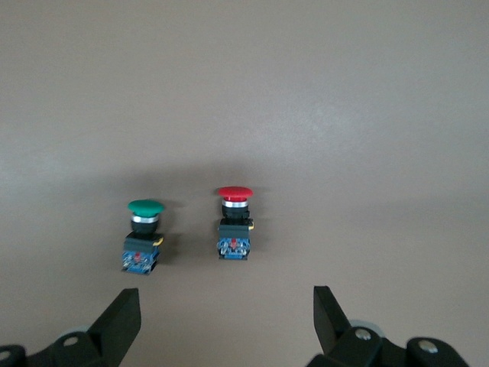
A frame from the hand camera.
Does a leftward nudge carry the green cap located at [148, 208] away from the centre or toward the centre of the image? away from the centre
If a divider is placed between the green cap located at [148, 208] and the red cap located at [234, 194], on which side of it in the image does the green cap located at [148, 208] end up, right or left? left
